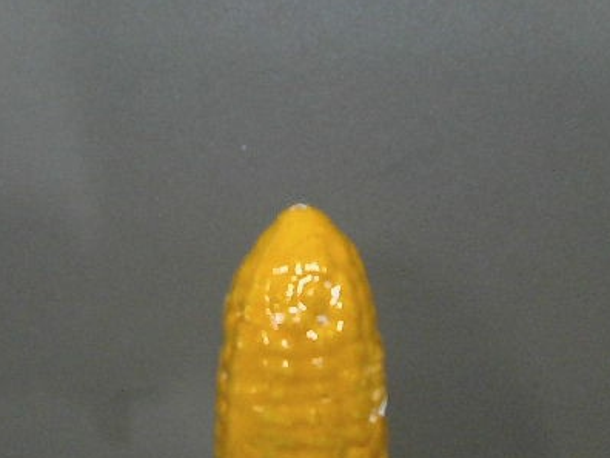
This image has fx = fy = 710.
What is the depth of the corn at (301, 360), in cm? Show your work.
True size ≈ 3.4 cm
Edges: (219, 360), (384, 360)
Size in the image = 384 - 219 = 165 px
Distance = focal length * true size / size in the image = 710 * 3.4 / 165 = 14.6 cm
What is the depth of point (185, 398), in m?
0.188
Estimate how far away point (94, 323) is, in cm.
18.9
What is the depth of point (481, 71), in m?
0.183
